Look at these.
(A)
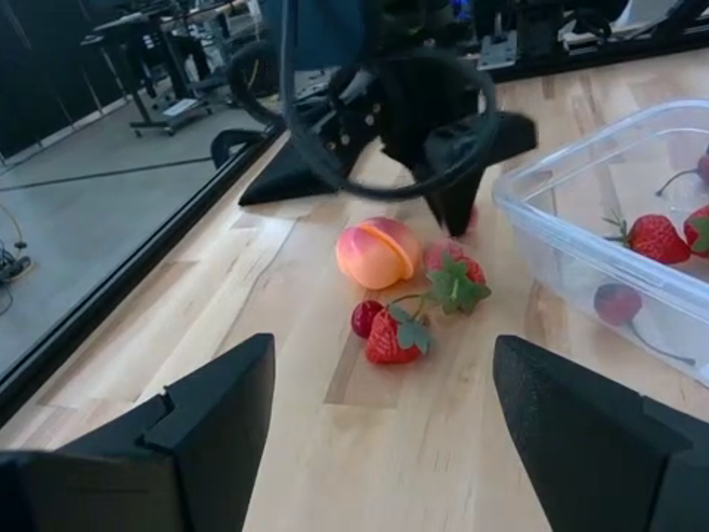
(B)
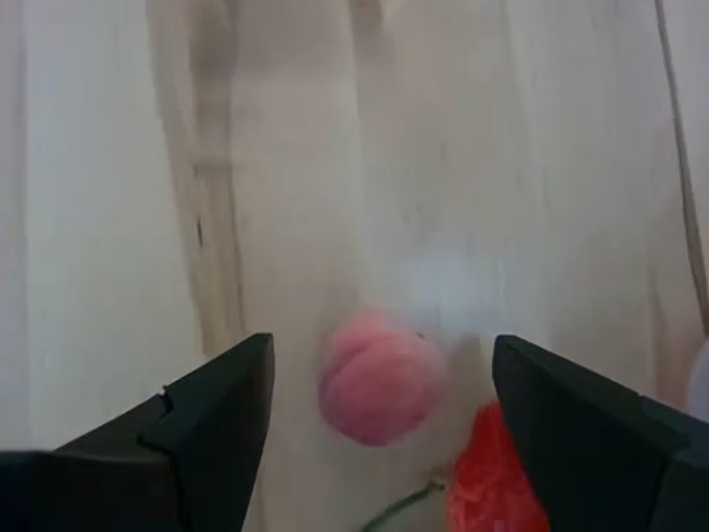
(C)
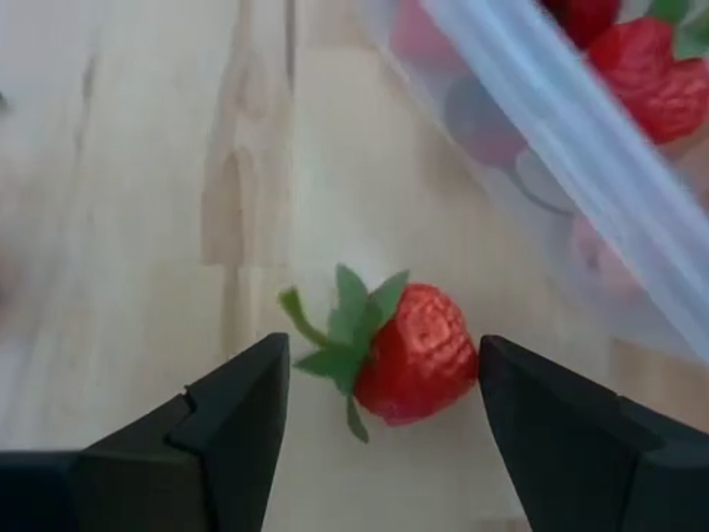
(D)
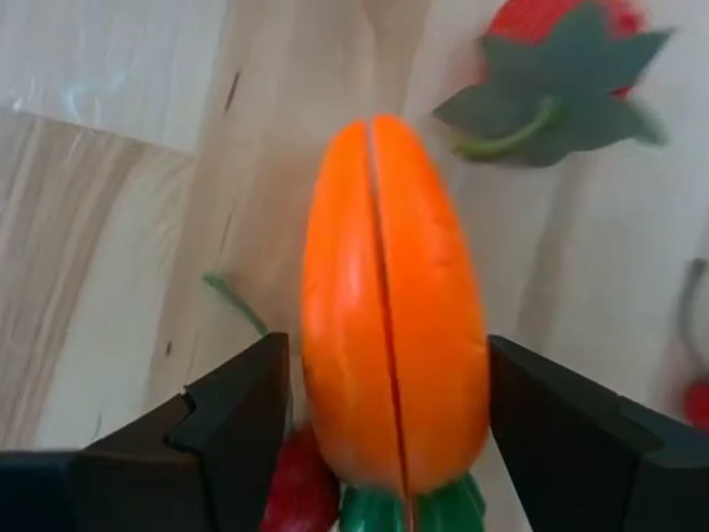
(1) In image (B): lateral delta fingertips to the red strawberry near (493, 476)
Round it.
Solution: Right 2 centimetres
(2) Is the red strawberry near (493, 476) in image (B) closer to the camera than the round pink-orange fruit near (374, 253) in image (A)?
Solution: Yes
